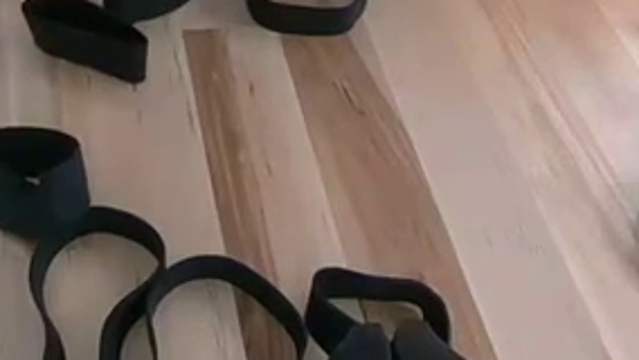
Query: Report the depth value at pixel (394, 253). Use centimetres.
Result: Looking through the camera, pixel (394, 253) is about 27.9 cm away.
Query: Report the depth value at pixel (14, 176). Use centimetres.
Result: Looking through the camera, pixel (14, 176) is about 25.3 cm away.
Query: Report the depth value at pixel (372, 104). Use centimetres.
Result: Looking through the camera, pixel (372, 104) is about 32.7 cm away.
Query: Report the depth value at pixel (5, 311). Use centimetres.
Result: Looking through the camera, pixel (5, 311) is about 24.3 cm away.
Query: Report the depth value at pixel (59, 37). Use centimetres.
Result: Looking through the camera, pixel (59, 37) is about 31.0 cm away.
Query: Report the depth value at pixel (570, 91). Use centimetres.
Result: Looking through the camera, pixel (570, 91) is about 35.1 cm away.
